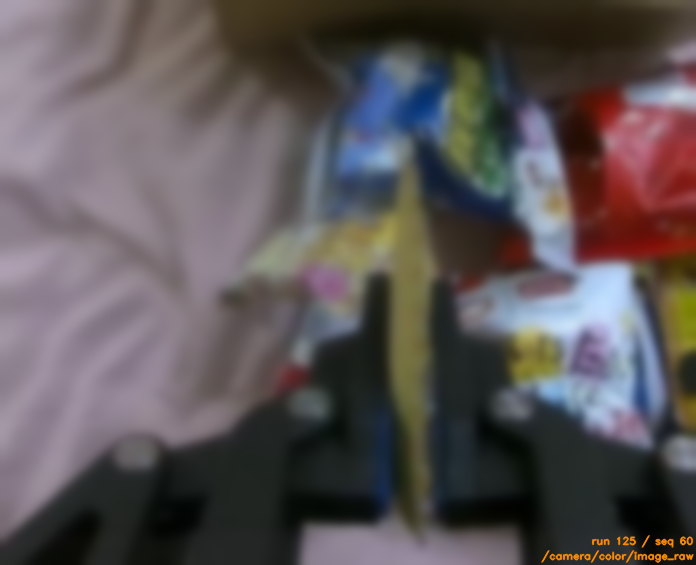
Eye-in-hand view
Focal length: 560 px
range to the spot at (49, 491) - 19 centimetres
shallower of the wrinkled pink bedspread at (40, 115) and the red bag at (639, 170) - the red bag
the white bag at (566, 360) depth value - 18 centimetres
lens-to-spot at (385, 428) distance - 8 centimetres
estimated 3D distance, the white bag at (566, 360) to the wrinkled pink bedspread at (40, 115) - 24 centimetres
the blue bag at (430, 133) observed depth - 20 centimetres
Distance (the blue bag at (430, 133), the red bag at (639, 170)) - 9 centimetres
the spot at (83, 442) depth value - 21 centimetres
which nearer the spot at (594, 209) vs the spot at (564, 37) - the spot at (594, 209)
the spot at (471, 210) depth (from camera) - 22 centimetres
